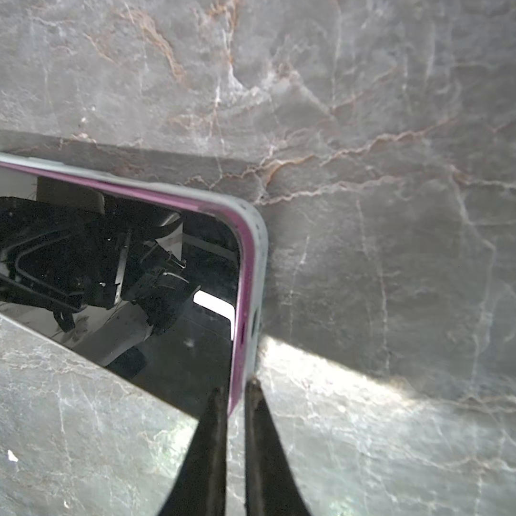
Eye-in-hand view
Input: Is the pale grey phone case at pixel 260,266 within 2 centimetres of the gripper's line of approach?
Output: No
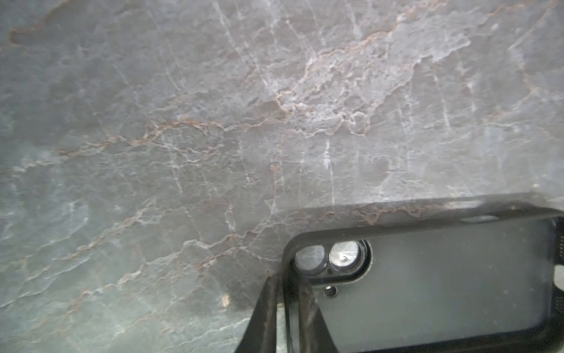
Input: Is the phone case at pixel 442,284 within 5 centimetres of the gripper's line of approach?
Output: No
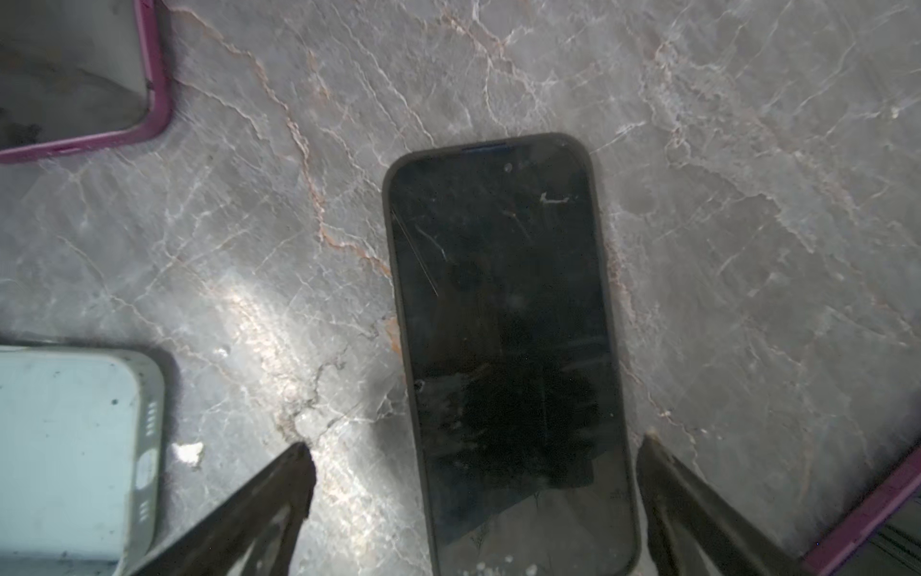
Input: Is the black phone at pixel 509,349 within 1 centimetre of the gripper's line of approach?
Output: No
